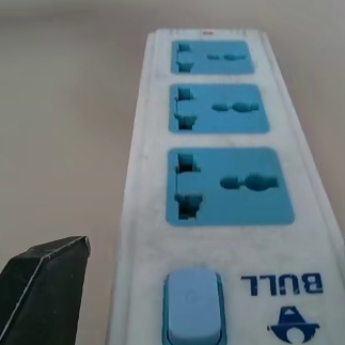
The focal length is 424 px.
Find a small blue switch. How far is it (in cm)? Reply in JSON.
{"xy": [194, 310], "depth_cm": 8.3}
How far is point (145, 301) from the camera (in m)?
0.086
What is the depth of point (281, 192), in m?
0.111
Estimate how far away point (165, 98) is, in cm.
14.9
